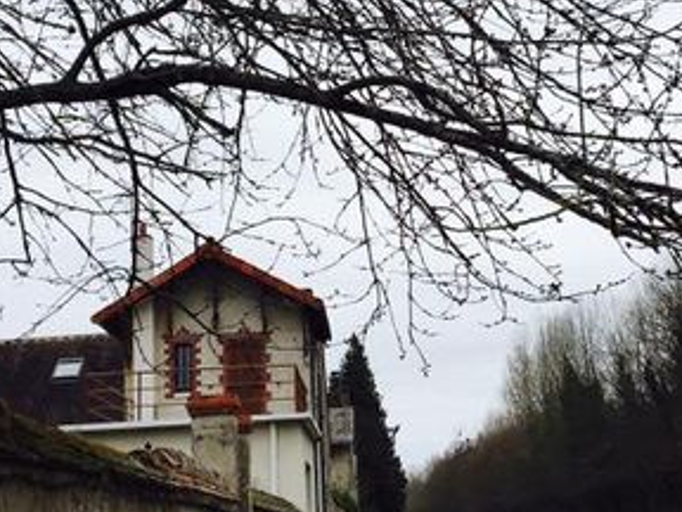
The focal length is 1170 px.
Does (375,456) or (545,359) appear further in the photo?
(545,359)

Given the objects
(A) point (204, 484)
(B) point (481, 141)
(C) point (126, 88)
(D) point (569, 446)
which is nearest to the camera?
(B) point (481, 141)

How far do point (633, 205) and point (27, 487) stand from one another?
239 cm

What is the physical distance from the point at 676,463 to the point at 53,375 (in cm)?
2912

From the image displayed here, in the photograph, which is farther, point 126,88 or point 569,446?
point 569,446

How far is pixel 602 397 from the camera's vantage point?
6192 cm

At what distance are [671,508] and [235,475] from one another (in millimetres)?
42908

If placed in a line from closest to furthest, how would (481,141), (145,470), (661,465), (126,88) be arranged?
1. (481,141)
2. (126,88)
3. (145,470)
4. (661,465)

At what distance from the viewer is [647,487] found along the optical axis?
2039 inches

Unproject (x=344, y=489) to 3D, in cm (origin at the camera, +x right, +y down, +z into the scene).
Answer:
(11, 719, 3588)

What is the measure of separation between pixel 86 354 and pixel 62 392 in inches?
61.2

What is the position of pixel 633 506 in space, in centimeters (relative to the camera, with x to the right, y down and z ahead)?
(1424, 1217, 5583)

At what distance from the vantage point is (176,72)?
4790 millimetres

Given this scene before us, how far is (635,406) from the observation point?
54362 millimetres

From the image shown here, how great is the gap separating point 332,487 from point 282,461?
33.4ft

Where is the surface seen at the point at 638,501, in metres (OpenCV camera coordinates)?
(14.28, 11.78, 55.09)

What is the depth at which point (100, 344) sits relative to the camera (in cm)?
2895

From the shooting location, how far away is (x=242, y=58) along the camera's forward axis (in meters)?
4.95

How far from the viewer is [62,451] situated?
186 inches

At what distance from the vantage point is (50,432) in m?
4.77

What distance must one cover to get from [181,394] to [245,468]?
11.6 meters

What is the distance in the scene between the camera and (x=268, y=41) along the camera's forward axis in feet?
15.0

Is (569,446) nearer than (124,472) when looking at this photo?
No
